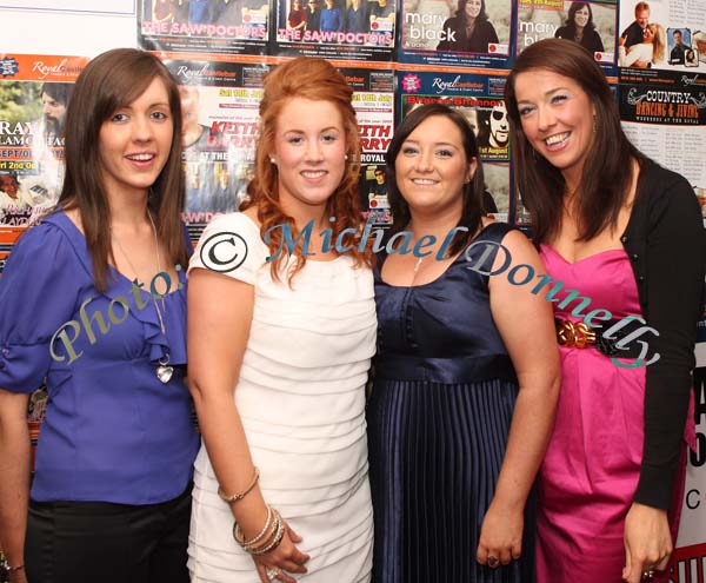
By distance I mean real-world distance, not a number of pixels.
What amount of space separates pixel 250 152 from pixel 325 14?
1.66 ft

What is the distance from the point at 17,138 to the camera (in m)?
2.07

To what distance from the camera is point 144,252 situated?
1.58m

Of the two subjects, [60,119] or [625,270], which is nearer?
[625,270]

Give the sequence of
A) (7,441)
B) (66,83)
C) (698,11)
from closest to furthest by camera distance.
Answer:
(7,441), (66,83), (698,11)

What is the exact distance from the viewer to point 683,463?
1686mm

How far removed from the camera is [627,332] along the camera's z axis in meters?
1.60

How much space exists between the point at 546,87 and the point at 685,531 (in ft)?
6.12

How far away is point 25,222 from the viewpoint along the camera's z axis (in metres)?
2.09

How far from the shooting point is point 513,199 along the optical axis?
2.44 metres

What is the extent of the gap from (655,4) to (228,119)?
1.63 meters

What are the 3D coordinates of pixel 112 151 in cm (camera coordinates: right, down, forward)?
(-52, -30, 149)

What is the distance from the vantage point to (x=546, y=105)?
1.68 metres

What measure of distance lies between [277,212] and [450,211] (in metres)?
0.45

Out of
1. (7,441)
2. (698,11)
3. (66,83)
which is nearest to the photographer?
(7,441)

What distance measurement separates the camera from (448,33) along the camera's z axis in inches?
92.0

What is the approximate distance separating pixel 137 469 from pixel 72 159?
0.68 meters

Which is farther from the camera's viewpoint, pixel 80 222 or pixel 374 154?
pixel 374 154

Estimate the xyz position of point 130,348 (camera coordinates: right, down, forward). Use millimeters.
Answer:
(-467, 118, 1448)

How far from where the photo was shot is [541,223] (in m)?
1.78

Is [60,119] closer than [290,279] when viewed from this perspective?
No

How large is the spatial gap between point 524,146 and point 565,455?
802mm

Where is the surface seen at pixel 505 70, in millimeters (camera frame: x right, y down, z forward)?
(530, -769, 2402)
